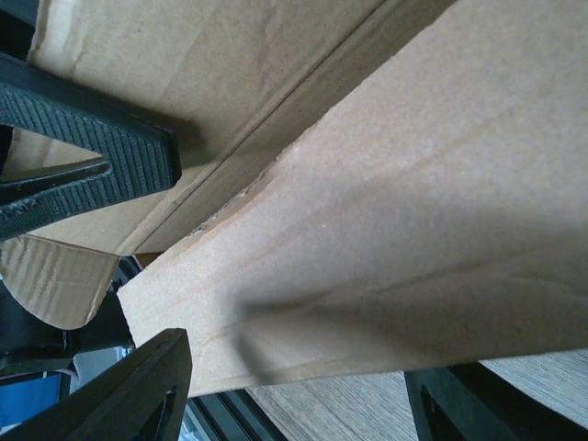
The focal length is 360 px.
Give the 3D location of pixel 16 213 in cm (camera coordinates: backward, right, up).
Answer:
(-9.0, -7.0, 0.2)

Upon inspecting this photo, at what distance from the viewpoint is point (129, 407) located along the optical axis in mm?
65

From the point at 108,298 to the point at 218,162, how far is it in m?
0.354

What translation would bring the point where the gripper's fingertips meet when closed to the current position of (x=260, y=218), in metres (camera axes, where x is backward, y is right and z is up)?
(-0.002, -0.010, 0.035)

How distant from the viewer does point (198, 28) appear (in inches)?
2.59

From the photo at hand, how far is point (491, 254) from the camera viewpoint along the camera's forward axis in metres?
0.062

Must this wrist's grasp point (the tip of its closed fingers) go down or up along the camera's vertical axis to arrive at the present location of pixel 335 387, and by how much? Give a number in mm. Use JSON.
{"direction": "down", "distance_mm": 56}

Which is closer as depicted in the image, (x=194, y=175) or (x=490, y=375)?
(x=490, y=375)

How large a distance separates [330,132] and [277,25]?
0.024m

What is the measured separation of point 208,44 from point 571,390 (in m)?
0.150

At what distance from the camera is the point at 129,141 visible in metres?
0.079

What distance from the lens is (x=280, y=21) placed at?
0.068 meters

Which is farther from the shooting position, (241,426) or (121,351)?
(121,351)

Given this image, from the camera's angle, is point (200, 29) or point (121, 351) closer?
point (200, 29)

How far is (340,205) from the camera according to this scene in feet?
0.261

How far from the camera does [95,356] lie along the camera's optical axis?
0.551 meters

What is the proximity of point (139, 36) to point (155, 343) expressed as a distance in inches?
2.53

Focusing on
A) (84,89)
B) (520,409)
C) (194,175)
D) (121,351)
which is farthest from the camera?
(121,351)

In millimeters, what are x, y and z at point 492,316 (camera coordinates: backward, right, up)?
(-64, 36, -17)

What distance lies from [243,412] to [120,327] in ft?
0.646

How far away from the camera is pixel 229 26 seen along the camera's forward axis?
66 mm

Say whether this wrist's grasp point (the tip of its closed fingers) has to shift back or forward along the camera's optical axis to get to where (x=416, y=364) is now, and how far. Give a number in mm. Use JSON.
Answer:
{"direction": "back", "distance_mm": 21}

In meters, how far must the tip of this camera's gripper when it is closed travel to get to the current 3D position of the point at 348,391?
0.111

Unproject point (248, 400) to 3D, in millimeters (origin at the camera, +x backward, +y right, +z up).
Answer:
(-254, -31, -128)

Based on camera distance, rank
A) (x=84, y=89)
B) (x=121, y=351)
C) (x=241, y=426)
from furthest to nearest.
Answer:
(x=121, y=351) → (x=241, y=426) → (x=84, y=89)

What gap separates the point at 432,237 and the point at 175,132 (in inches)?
2.42

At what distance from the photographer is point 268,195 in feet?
0.309
